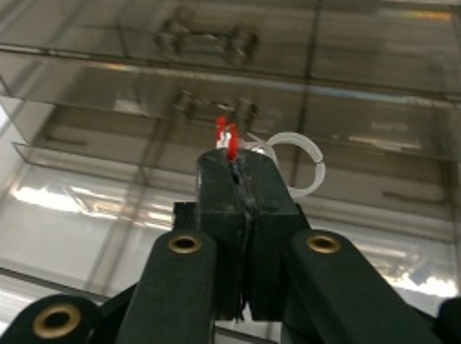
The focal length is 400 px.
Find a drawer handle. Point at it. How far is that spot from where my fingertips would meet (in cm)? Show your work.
Where the fingertips would meet: pixel (229, 181), depth: about 11.2 cm
Drawer handle: pixel (181, 40), depth: about 14.4 cm
Ahead = object depth - fingertip depth = 14.4 - 11.2 = 3.2 cm
Right of the fingertips: about -1.5 cm
Down from the fingertips: about -4.9 cm
Distance = sqrt(ahead^2 + right^2 + down^2) = sqrt(3.2^2 + (-1.5)^2 + (-4.9)^2) = 6.0 cm
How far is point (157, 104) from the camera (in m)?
0.17
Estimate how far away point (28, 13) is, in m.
0.15
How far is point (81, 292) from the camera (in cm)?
16.9
